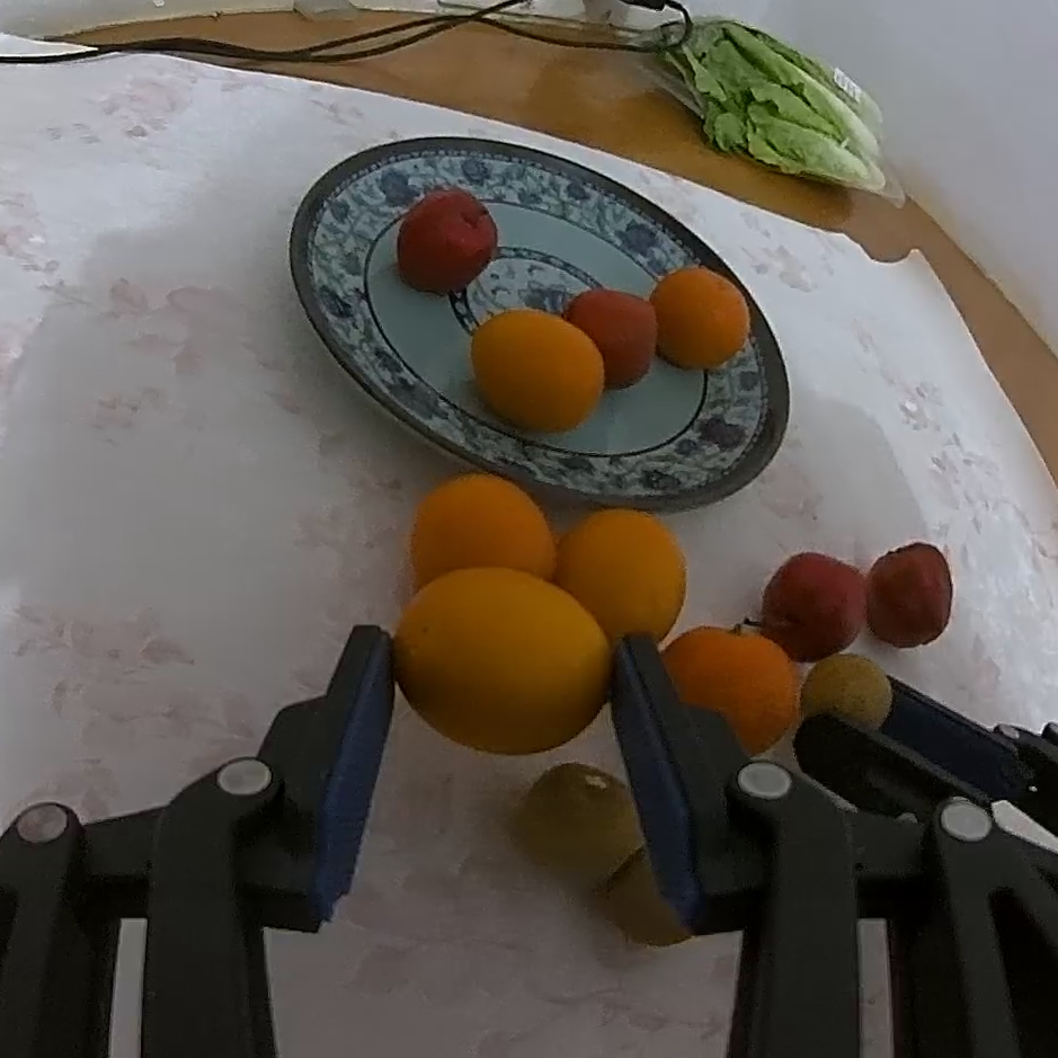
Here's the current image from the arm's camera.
Q: To place the white flowered cloth located at [20, 496] at the orange located at [540, 374], which direction across the image would it travel, left or right? Answer in JSON.
A: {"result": "right"}
Q: Against the white flowered cloth located at [20, 496], is the blue-patterned plate located at [678, 439] positioned right or left in this shot? Answer in JSON.
A: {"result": "right"}
Q: Is a finger opening of 1 in wide enough for the orange located at [540, 374]? Answer in JSON.
A: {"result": false}
Q: If the gripper picked up the white flowered cloth located at [20, 496], would it bring it closer to the camera or farther from the camera to place it at the blue-patterned plate located at [678, 439]? Answer in JSON.
A: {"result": "farther"}
